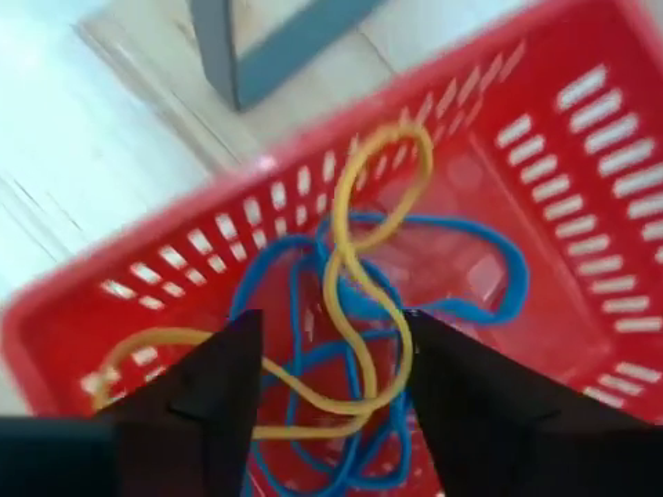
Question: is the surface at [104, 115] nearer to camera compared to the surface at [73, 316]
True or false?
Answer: False.

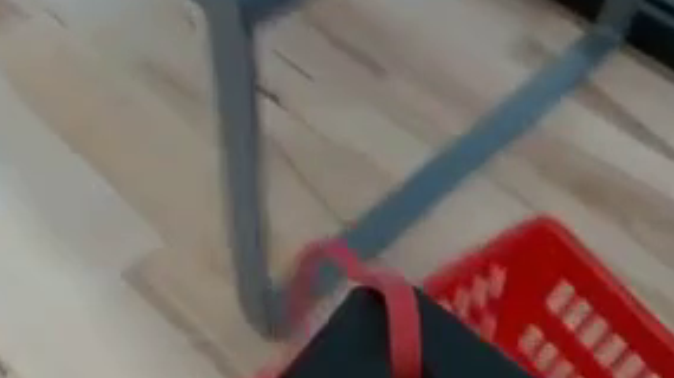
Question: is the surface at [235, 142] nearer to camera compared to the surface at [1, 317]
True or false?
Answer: True.

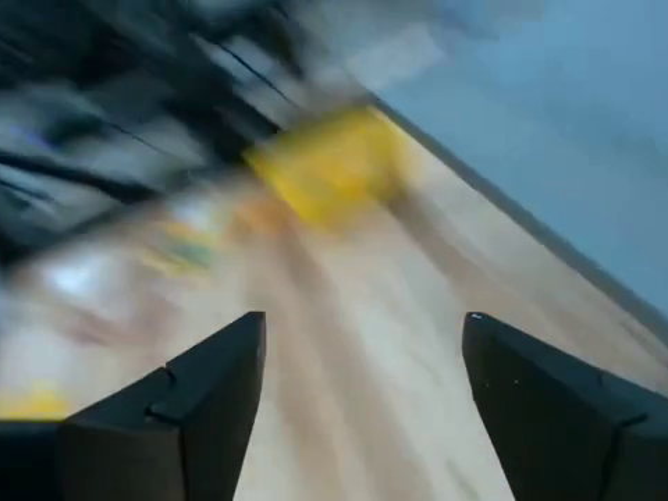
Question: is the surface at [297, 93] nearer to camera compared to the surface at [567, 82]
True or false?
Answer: False.

